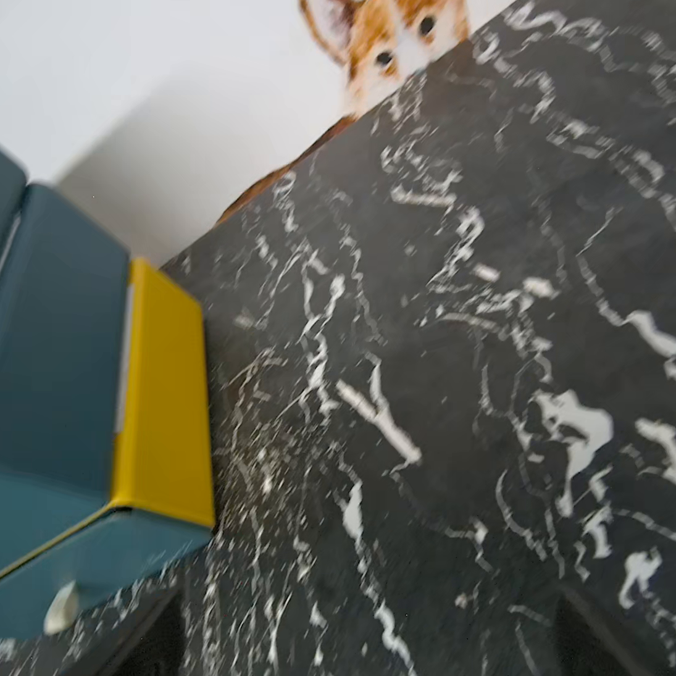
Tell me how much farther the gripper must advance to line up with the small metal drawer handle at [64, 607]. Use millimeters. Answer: That'd be 103 mm.
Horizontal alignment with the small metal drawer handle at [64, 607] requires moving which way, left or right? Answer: Left, I think.
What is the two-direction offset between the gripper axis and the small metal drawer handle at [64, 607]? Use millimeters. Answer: It's 188 mm left and 145 mm down.
